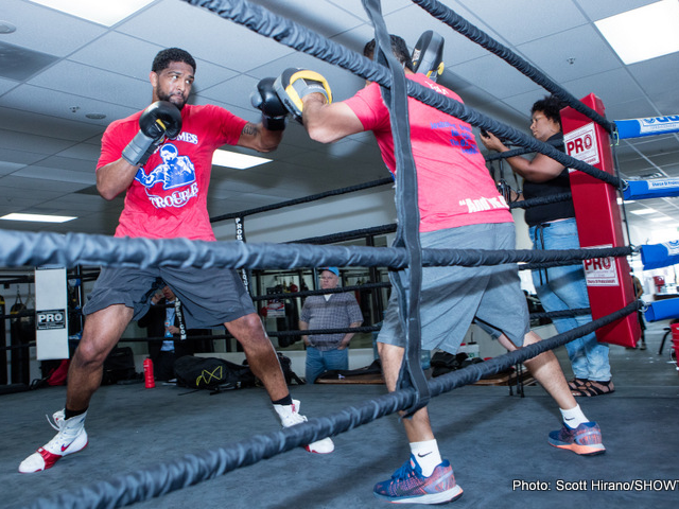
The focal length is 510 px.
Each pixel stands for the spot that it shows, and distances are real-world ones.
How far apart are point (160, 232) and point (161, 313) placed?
364cm

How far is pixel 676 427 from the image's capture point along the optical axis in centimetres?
146

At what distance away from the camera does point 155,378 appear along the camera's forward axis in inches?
171

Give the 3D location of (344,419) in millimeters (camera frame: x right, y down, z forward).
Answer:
(5, 186, 576)

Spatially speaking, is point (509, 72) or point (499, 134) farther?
point (509, 72)

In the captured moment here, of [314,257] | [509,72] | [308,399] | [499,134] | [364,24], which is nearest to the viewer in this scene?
[314,257]

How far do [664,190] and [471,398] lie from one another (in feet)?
3.45

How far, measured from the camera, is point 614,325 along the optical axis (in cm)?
169

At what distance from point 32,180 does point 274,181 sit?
118 inches

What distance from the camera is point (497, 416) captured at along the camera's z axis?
5.77 feet

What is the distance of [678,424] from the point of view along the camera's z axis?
148 centimetres

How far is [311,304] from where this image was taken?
4191 millimetres

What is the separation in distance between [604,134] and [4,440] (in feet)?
8.39

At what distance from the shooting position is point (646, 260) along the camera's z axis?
1722mm

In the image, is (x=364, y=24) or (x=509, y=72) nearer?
(x=364, y=24)

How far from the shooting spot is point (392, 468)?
134 cm

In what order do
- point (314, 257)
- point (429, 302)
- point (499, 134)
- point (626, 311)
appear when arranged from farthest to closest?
point (626, 311), point (429, 302), point (499, 134), point (314, 257)

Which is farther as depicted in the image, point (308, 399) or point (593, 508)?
point (308, 399)

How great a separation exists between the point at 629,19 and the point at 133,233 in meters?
3.77

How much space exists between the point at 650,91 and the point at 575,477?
510cm

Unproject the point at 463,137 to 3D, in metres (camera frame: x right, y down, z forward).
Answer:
(0.32, -0.31, 1.34)

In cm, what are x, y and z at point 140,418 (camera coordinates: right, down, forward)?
(-89, 74, 231)

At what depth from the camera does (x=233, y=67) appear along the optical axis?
3942 mm
